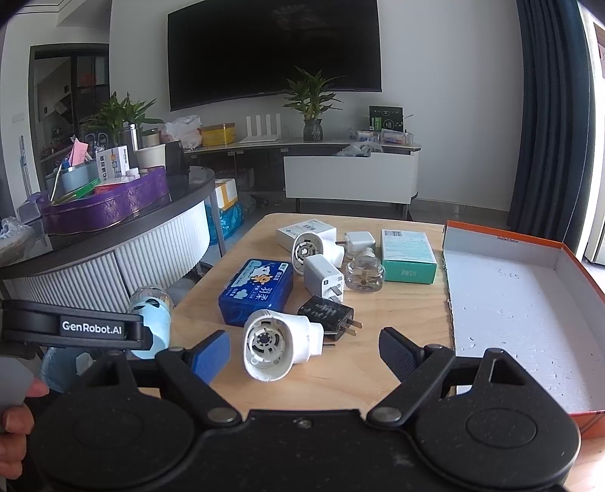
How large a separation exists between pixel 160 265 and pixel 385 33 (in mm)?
1600

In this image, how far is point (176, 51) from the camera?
1.321 m

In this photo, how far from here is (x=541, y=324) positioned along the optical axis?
0.234 metres

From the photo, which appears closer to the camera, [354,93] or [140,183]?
[140,183]

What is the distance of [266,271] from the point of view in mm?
308

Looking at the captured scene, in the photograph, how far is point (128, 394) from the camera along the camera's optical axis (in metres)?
0.056

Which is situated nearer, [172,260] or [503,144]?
[172,260]

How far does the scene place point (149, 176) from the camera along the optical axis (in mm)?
479

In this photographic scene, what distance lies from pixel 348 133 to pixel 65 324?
1.646 metres

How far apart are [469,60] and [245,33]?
1302 millimetres

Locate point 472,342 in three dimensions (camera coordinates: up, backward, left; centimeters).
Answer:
(-7.5, -23.4, -16.4)

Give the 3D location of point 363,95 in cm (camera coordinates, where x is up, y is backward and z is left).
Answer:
(94.8, -135.6, -32.9)

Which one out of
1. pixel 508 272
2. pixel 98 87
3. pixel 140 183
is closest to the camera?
pixel 508 272

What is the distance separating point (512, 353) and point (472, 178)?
1.593 m

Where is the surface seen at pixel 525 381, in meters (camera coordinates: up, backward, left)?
(-0.036, -0.061, -0.068)

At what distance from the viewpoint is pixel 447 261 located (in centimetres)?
36.8

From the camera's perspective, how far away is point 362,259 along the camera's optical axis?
0.333 metres

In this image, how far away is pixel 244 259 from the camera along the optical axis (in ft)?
1.323

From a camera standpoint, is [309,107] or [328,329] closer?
[328,329]

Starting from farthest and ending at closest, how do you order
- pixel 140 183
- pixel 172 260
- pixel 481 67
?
pixel 481 67
pixel 172 260
pixel 140 183

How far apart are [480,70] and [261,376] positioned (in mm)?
1806

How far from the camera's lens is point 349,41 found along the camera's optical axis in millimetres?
1155

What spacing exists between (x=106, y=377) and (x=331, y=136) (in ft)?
5.421
